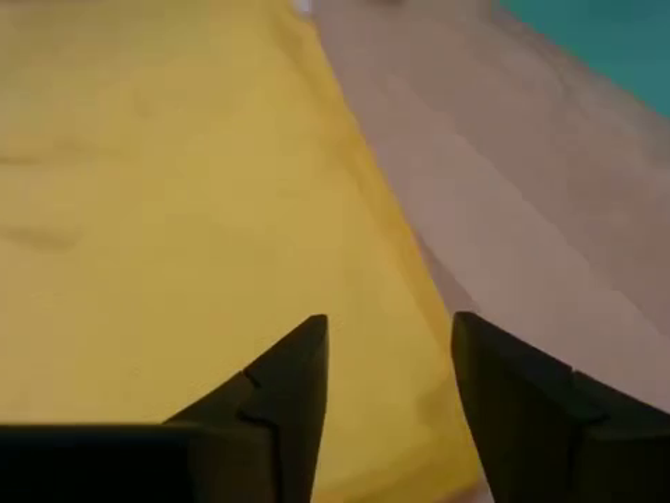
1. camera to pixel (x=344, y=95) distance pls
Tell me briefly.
Pixel (x=344, y=95) has a depth from the camera of 22.4 cm.
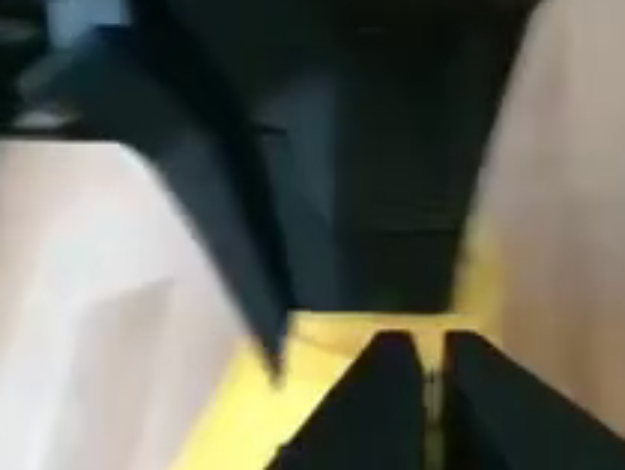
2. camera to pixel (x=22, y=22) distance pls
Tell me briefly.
Pixel (x=22, y=22) has a depth from the camera of 18.5 cm.
